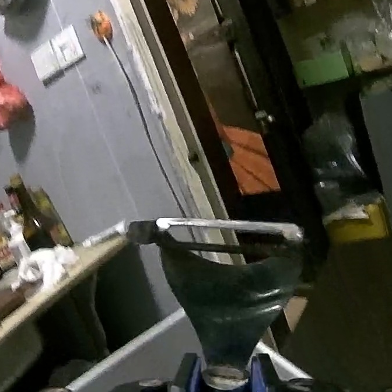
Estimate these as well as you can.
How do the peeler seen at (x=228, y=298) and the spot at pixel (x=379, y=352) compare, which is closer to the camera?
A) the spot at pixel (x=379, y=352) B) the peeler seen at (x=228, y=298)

B)

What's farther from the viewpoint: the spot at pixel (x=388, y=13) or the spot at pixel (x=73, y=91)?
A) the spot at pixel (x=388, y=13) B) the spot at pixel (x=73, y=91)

A)

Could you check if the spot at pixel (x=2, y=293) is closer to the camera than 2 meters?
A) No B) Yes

B)

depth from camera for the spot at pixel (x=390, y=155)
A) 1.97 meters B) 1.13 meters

B)

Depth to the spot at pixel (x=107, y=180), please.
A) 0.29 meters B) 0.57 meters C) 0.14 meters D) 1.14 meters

D)

